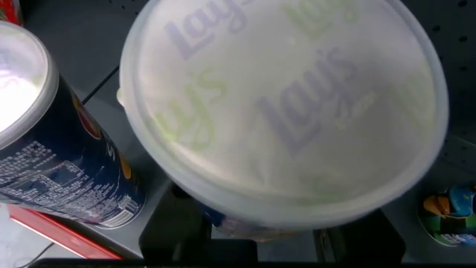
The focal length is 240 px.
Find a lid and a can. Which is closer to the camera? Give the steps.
Lid: pixel (25, 67), depth: about 9.5 cm
Can: pixel (447, 216), depth: about 27.4 cm
Depths: 9.5 < 27.4
Answer: lid
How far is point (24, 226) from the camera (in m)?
0.282
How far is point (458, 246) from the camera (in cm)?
30.0
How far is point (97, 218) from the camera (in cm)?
20.4
